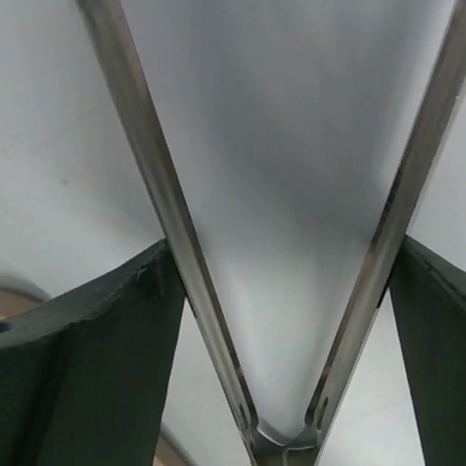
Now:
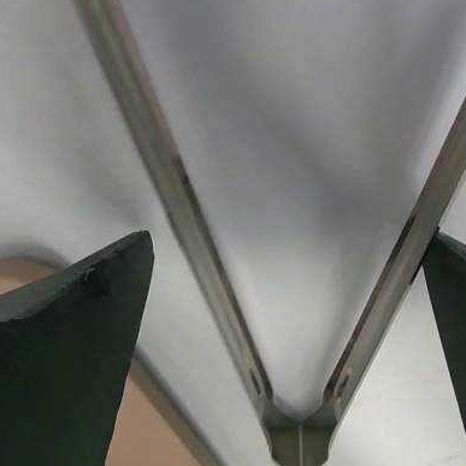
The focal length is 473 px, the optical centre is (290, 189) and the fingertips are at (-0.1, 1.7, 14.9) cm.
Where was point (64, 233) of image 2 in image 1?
[45, 260]
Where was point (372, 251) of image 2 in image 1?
[345, 268]
